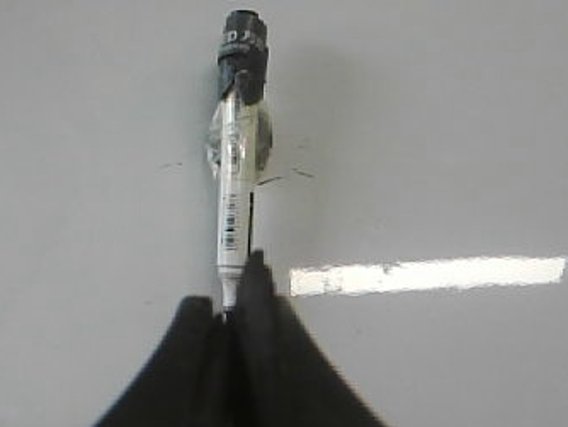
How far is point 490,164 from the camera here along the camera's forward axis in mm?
382

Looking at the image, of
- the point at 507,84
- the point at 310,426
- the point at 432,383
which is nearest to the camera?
the point at 310,426

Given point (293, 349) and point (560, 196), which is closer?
point (293, 349)

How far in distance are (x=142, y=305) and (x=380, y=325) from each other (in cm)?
10.4

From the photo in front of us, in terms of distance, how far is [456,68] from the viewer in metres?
0.388

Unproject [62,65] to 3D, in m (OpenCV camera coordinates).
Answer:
(-0.103, -0.069, 0.380)

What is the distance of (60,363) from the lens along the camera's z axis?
358 millimetres

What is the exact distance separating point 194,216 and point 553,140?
0.166 meters

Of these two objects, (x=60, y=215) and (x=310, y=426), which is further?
(x=60, y=215)

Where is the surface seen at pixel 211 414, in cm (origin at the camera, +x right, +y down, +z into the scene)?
(-0.8, 2.3, 9.5)

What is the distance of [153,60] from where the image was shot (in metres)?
0.382

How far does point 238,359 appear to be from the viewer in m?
0.116

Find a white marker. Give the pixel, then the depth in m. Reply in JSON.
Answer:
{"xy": [237, 160], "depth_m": 0.345}

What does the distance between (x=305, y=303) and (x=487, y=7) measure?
16.3cm

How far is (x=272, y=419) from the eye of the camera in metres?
0.090

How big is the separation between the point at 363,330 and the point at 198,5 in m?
0.167

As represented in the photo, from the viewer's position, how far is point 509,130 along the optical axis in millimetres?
385

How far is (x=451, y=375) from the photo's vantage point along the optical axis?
14.38 inches
